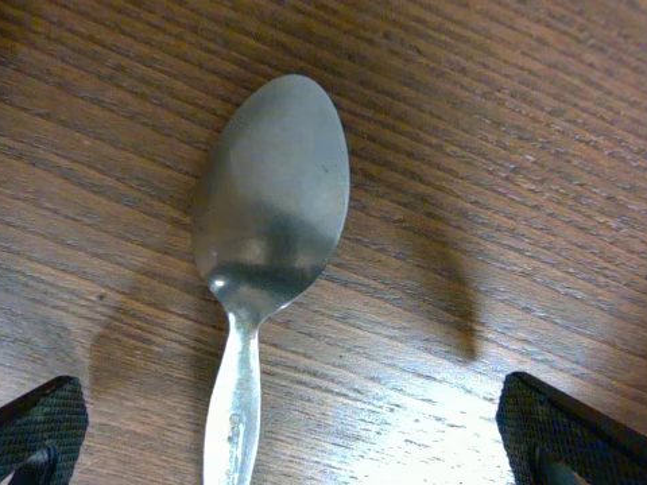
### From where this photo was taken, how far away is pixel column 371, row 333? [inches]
4.0 inches

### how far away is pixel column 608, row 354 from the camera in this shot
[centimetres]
10.9 centimetres

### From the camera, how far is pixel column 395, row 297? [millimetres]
99 millimetres

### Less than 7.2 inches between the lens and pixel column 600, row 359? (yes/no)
yes

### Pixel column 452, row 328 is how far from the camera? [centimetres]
10.3 centimetres

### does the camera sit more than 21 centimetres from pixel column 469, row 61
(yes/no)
no

